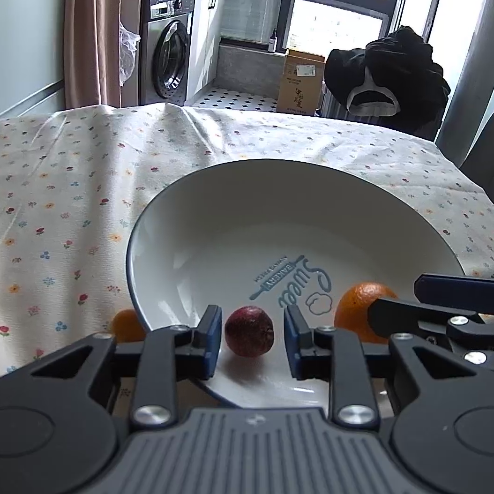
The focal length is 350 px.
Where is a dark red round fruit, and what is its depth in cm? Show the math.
Position in the image: (249, 328)
Edges: (249, 305), (249, 357)
Apparent size = 357 − 305 = 52 px
Physical size ≈ 2.6 cm
Distance from the camera = focal length × physical size / apparent size = 350 × 2.6 / 52 = 17.5 cm
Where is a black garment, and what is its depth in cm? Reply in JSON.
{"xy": [400, 64], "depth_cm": 99.5}
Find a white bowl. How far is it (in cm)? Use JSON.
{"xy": [270, 233], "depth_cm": 25.1}
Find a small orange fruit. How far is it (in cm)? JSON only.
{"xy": [350, 316], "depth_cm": 16.8}
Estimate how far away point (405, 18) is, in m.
1.95
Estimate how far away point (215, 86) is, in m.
2.66
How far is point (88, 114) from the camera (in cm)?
38.3
